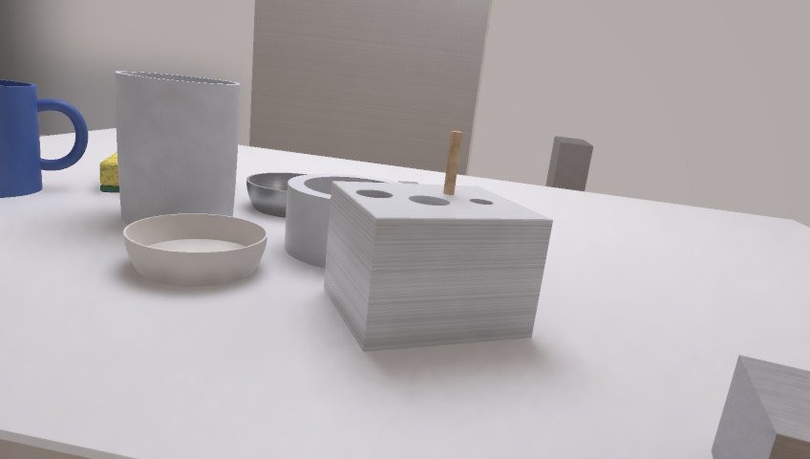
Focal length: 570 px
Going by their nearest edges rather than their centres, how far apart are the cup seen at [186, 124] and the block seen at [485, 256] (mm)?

138mm.

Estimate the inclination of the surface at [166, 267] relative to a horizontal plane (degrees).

75 deg.

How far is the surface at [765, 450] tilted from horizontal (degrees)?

90 deg.

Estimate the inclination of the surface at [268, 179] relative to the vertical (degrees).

8 deg.

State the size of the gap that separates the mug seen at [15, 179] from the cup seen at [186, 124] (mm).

75mm.

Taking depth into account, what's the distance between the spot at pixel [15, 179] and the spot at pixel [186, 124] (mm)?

177mm.

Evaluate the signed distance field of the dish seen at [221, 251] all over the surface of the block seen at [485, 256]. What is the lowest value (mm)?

43mm.

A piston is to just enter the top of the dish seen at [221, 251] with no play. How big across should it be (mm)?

83mm.

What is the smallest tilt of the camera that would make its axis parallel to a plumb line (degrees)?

75 deg.

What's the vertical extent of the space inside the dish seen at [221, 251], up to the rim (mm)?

17mm.

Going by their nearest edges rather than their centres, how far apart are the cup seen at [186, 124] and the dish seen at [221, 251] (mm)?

30mm.

